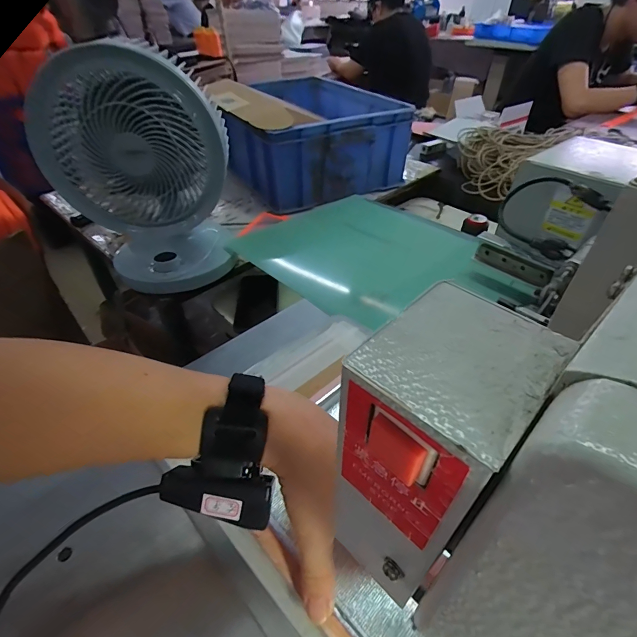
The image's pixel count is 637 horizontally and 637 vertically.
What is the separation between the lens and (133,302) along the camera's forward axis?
109.5 centimetres

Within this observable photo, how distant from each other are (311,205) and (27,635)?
2.419 feet

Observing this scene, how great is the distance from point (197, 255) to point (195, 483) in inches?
16.53

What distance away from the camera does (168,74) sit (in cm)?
41.8

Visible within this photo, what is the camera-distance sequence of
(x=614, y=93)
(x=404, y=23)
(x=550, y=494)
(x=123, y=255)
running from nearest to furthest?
(x=550, y=494)
(x=123, y=255)
(x=614, y=93)
(x=404, y=23)

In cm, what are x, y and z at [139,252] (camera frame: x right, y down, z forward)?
(-27.5, -10.1, 58.1)

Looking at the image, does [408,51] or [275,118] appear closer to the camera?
[275,118]

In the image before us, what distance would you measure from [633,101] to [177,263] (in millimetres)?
1608

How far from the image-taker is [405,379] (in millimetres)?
93

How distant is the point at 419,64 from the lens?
1.855 m

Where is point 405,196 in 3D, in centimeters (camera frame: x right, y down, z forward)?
(20.9, -29.4, 91.2)

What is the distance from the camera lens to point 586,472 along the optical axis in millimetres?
65

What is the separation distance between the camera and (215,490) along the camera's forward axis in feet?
0.791

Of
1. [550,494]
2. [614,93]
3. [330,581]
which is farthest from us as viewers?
[614,93]

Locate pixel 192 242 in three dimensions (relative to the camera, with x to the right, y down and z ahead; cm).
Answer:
(-20.1, -12.1, 60.5)

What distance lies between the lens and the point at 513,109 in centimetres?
102.9

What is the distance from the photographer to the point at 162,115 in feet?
1.583

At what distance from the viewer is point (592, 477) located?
0.064 metres

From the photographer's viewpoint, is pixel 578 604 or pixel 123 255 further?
pixel 123 255

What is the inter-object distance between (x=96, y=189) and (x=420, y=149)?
3.088 ft

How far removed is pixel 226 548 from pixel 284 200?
2.039 ft

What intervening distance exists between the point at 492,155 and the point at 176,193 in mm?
761

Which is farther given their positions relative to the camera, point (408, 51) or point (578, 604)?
point (408, 51)
